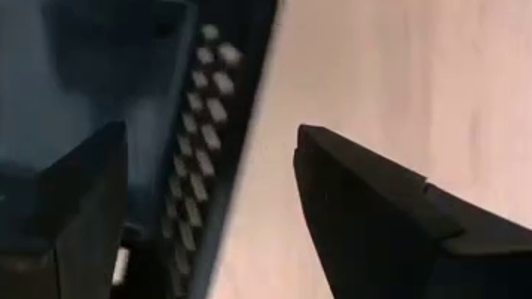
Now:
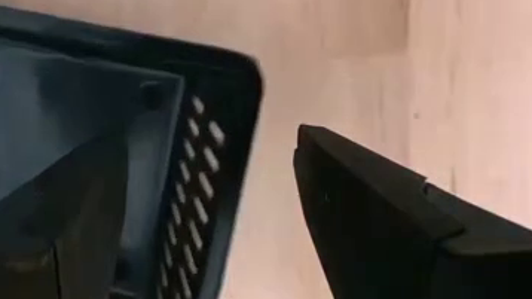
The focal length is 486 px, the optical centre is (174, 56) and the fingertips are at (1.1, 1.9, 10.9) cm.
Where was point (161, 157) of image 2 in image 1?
[169, 89]
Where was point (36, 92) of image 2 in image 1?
[42, 16]
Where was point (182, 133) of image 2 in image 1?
[190, 65]
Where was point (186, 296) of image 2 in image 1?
[189, 248]
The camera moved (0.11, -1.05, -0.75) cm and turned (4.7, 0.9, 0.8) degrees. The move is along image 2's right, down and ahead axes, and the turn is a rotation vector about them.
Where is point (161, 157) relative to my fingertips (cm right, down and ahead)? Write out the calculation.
Same point in image 1: (169, 89)
Lens distortion: small
Without the rotation = (169, 89) rotated by (-4.7, -0.9, -0.8) degrees = (162, 130)
Disparity in y = 130 − 157 = -27 px
Pixels from centre = 130 − 56 = 74 px
Depth = (focal length × move down − pixels from centre × move ahead) ÷ disparity = (486 × (-1.05) − 74 × (-0.75)) ÷ (-27) = (-510.3 − (-55.5)) ÷ (-27) = -454.8 ÷ (-27) = 16.8 cm
Right of the camera = (x − centre x) × depth ÷ focal length = (161 − 174) × 16.8 ÷ 486 = -0.4 cm
Down from the camera = (y − centre y) × depth ÷ focal length = (157 − 56) × 16.8 ÷ 486 = 3.5 cm
From the fingertips = (right, down, depth) − fingertips = (-0.4, 3.5, 16.8) − (1.1, 1.9, 10.9) = (-1.5, 1.6, 5.9) cm
Between the fingers? no
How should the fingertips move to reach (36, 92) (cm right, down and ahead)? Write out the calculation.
Same point in image 1: (42, 16)
Lens distortion: small
Without the rotation = (42, 16) rotated by (-4.7, -0.9, -0.8) degrees = (34, 58)
Disparity in y = 58 − 92 = -34 px
Pixels from centre = 58 − 56 = 2 px
Depth = (focal length × move down − pixels from centre × move ahead) ÷ disparity = (486 × (-1.05) − 2 × (-0.75)) ÷ (-34) = (-510.3 − (-1.5)) ÷ (-34) = -508.8 ÷ (-34) = 15.0 cm
Right of the camera = (x − centre x) × depth ÷ focal length = (36 − 174) × 15.0 ÷ 486 = -4.3 cm
Down from the camera = (y − centre y) × depth ÷ focal length = (92 − 56) × 15.0 ÷ 486 = 1.1 cm
From the fingertips = (right, down, depth) − fingertips = (-4.3, 1.1, 15.0) − (1.1, 1.9, 10.9) = (-5.4, -0.8, 4.1) cm
Between the fingers? no
